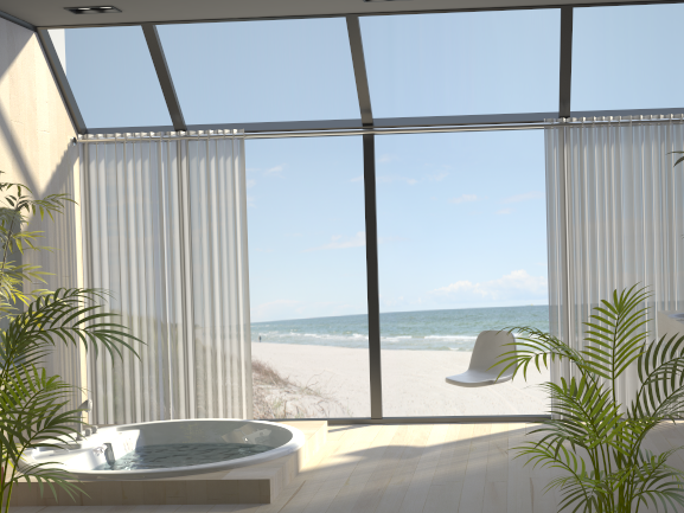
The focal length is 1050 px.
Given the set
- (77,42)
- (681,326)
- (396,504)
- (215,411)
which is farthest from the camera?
(77,42)

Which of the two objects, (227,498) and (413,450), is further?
(413,450)

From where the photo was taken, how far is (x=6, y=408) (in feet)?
12.8

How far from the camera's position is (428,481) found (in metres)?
5.62

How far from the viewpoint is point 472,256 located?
57.4 feet

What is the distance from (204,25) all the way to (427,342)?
6.34m

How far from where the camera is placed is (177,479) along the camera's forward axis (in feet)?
17.7

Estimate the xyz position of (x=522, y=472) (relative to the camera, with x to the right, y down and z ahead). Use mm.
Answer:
(996, 1194, 5731)

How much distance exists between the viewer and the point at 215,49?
17.2 m

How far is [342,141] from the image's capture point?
17.6 m

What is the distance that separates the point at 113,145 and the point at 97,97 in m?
9.26

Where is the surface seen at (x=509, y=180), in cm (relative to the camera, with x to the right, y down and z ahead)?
(279, -127, 1737)

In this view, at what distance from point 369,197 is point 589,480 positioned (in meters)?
4.17

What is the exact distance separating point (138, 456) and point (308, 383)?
11091 mm

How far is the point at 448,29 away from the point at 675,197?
11049 millimetres

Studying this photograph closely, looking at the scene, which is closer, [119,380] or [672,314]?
[672,314]

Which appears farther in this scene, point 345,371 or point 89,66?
point 345,371

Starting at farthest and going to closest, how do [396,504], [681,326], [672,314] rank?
[672,314] > [681,326] > [396,504]

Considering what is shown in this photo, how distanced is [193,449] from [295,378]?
10894 mm

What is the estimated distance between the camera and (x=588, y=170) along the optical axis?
23.2ft

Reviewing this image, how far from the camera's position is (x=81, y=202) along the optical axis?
24.9ft

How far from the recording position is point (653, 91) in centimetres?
1667

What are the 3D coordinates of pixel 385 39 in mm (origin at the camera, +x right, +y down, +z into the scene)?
(742, -3629, 17583)
